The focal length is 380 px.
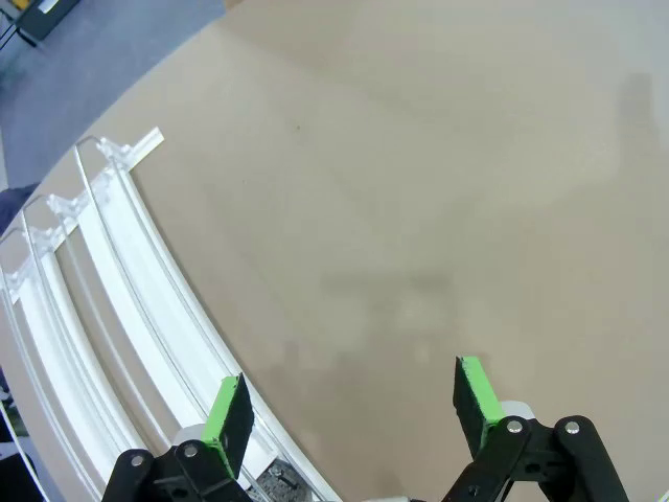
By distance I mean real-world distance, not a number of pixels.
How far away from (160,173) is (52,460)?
30.8cm

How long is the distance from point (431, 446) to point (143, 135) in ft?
1.105

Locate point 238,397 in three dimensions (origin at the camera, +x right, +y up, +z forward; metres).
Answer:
(-0.035, -0.044, 0.121)

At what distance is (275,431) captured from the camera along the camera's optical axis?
237 mm

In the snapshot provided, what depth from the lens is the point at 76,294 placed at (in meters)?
0.276

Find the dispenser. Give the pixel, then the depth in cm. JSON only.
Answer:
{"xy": [110, 272], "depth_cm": 27.1}

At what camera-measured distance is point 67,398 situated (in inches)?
10.42

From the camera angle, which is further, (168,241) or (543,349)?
(168,241)

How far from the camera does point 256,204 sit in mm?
263

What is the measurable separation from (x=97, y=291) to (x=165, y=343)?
0.281 ft

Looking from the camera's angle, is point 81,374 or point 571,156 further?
point 81,374

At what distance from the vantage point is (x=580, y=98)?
24.1 cm

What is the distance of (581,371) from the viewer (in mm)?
220

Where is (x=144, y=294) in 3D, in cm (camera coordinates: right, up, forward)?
(-15.1, -1.8, 26.4)

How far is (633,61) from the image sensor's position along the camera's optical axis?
237 mm

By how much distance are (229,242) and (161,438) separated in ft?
0.534

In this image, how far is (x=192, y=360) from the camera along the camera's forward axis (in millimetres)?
251

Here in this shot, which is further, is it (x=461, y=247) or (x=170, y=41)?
(x=170, y=41)
